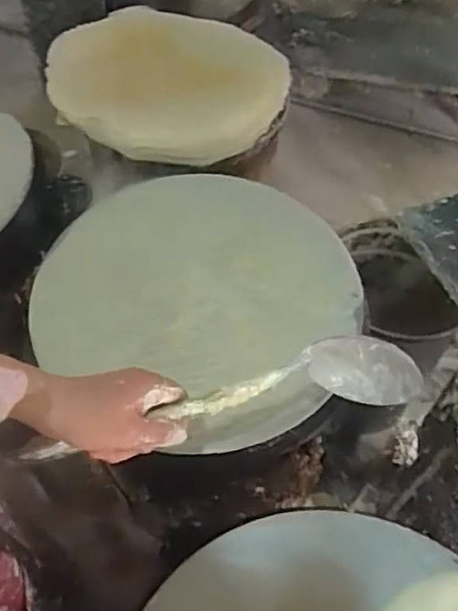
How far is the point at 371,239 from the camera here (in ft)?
4.418

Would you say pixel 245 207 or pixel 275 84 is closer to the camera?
pixel 245 207

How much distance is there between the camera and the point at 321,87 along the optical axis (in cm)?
214.4

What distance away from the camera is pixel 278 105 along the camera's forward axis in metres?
0.979

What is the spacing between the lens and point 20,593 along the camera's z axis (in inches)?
20.60

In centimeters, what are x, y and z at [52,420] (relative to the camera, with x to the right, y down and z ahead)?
(-13.2, 8.4, 45.0)

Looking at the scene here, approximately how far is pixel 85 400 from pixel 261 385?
0.148m

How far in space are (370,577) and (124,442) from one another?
276 millimetres

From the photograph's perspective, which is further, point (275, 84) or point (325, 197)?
point (325, 197)

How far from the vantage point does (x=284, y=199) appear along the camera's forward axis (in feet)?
2.744

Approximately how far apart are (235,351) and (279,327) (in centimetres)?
5.9

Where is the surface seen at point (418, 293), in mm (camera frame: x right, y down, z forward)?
(425, -33, 1446)

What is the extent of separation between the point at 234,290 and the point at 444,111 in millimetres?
1704

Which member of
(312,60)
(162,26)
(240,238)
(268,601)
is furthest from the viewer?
(312,60)

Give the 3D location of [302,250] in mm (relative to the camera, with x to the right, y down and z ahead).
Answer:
(91, -71, 777)

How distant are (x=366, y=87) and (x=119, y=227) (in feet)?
5.472

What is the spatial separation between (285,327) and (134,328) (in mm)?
171

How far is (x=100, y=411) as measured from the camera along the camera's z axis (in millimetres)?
453

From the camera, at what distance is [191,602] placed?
577 millimetres

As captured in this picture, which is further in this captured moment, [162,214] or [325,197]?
[325,197]

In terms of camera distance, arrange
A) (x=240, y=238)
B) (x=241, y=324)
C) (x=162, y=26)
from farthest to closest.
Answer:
(x=162, y=26)
(x=240, y=238)
(x=241, y=324)

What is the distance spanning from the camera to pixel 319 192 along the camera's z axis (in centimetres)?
201.2

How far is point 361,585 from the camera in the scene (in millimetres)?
583
